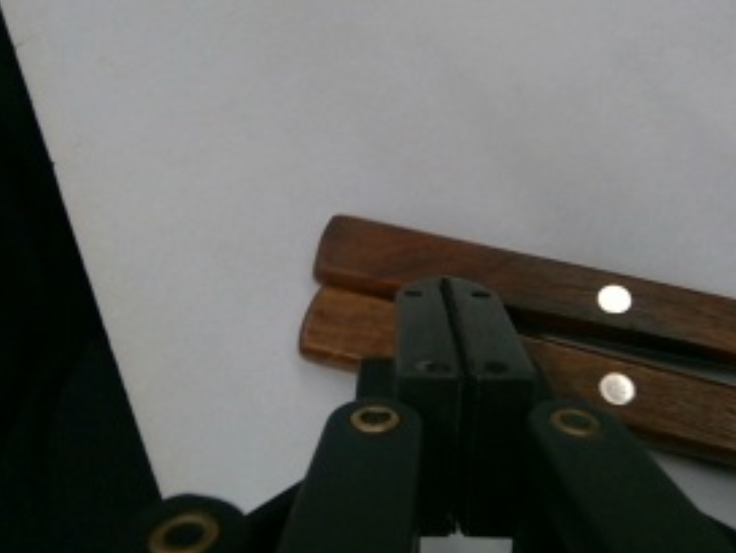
Operator: Judging from the image, how far is point <79, 144> from point <349, 387>?
a. 10.3 cm
b. 7.3 cm
c. 5.2 cm
Robot: a
Operator: Point <79, 144> nearer to the lens than point <144, 284>?
a. Yes
b. No
Robot: b
Operator: Tell me how far into the scene point <198, 397> sits, measured from the camera.
a. 5.8 cm
b. 12.5 cm
Robot: b
Operator: Depth reading at point <349, 387>?
a. 37.1 cm
b. 21.1 cm
c. 12.0 cm
d. 6.9 cm
Robot: c
Operator: I want to know how far point <222, 368> is from the camera.
a. 7.3 cm
b. 12.7 cm
Robot: b
Operator: How far into the scene is point <308, 316>, counting from the camera?
a. 6.2 cm
b. 11.7 cm
c. 3.3 cm
Robot: b
